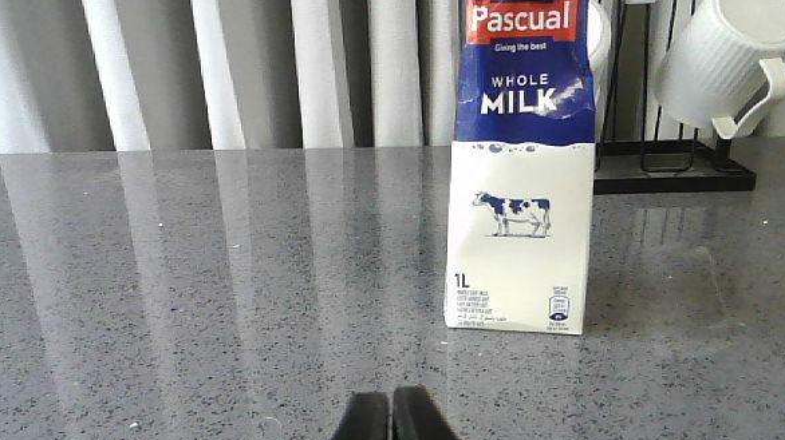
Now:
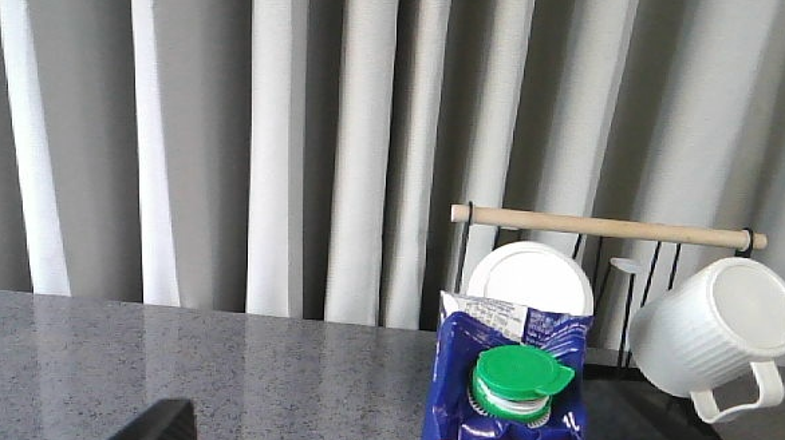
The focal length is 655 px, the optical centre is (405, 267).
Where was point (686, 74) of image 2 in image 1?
out of view
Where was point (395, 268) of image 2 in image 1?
[433, 82]
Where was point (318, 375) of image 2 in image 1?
[374, 172]
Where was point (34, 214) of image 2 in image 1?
[110, 74]
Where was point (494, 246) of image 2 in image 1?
hidden
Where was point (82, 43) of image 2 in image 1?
out of view
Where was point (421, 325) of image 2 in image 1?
hidden
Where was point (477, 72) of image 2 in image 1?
out of view
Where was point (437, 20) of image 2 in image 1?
out of view
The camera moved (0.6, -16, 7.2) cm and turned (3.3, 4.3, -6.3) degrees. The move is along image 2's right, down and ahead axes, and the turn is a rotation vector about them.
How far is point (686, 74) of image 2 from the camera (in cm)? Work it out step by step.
In image 1: out of view, so can't triangulate
Depth ≈ 56.9 cm
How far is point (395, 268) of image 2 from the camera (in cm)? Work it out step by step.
In image 1: (433, 82)
Lens distortion: small
Without the rotation = (433, 82) rotated by (-3.3, -4.3, 6.3) degrees = (402, 124)
Shift in y = 124 - 268 = -144 px
Pixels from centre = 124 - 267 = -143 px
Depth = (focal length × move down - pixels from centre × move ahead) / shift = (655 × (-16) - (-143) × 7.2) / (-144) = (-10480 - (-1029.6)) / (-144) = -9450.4 / (-144) = 65.6 cm
